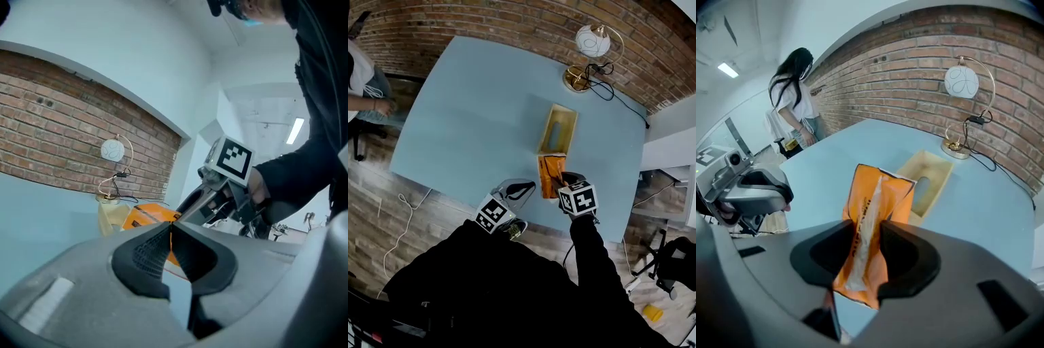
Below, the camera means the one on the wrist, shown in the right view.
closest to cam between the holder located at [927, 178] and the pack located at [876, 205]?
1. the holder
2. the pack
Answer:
2
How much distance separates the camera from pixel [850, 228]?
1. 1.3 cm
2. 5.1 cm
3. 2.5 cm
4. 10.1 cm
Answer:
4
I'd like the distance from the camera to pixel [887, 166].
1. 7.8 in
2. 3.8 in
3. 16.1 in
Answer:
3
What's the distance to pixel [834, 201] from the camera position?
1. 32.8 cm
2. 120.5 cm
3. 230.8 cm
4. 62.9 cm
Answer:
1
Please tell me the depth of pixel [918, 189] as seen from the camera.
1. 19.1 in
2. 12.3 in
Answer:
2
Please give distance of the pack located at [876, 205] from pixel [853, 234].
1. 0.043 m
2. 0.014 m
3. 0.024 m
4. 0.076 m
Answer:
1
